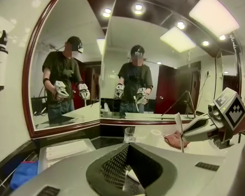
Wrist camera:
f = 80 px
<question>Compute the depth of the spot at pixel <86, 147> in camera coordinates. (Unit: centimeters) Format: JSON</question>
<answer>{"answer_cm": 29.8}</answer>
<question>in the picture how much farther away the spot at pixel <130, 125> is than the spot at pixel <152, 156>
(Unit: centimeters) Format: JSON</question>
<answer>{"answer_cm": 41.2}</answer>
<question>Say which is more distant from the camera: the spot at pixel <63, 142> or the spot at pixel <63, 152>. Format: JSON</question>
<answer>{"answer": "spot at pixel <63, 142>"}</answer>
